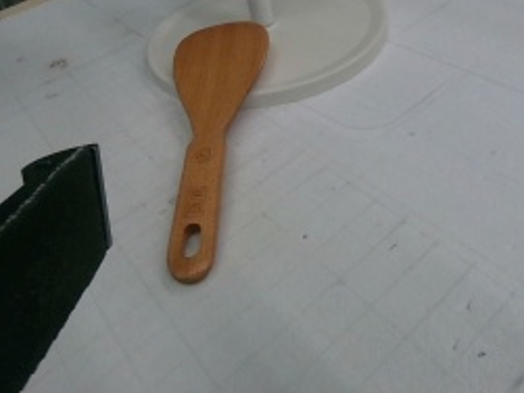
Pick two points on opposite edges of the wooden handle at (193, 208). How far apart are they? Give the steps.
Physical size ≈ 2.5 cm
Edge pixels: (175, 206), (219, 211)
Size in pixels = √((219 - 175)² + (211 - 206)²) = 44 px
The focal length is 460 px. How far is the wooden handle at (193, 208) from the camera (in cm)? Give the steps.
Distance from the camera = focal length · physical size / size in pixels = 460 · 2.5 / 44 = 26.1 cm
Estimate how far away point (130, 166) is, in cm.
29.9
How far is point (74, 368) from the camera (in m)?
0.20
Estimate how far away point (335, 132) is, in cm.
29.2
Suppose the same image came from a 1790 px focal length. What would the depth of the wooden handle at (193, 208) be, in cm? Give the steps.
Distance from the camera = focal length · physical size / size in pixels = 1790 · 2.5 / 44 = 101.7 cm
